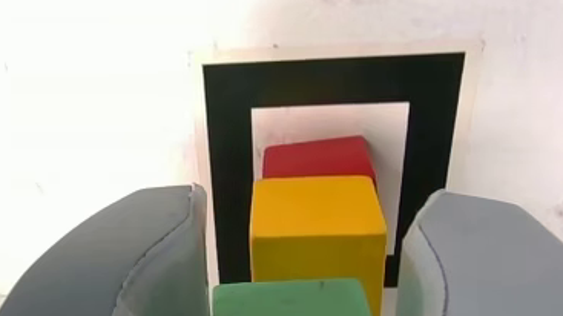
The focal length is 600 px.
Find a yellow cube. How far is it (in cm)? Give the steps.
Pixel: (318, 227)
Endpoints: (250, 250), (385, 250)
Size in the image = 385 - 250 = 135 px
Physical size: about 4.0 cm
Distance from the camera = focal length * physical size / size in the image = 600 * 4.0 / 135 = 17.8 cm
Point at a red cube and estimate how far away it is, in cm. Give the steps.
Pixel: (318, 157)
Endpoints: (263, 156), (371, 159)
Size in the image = sqrt((371 - 263)^2 + (159 - 156)^2) = 108 px
Physical size: about 4.2 cm
Distance from the camera = focal length * physical size / size in the image = 600 * 4.2 / 108 = 23.3 cm
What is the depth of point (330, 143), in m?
0.239
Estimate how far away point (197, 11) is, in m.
0.221
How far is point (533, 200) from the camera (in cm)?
24.7
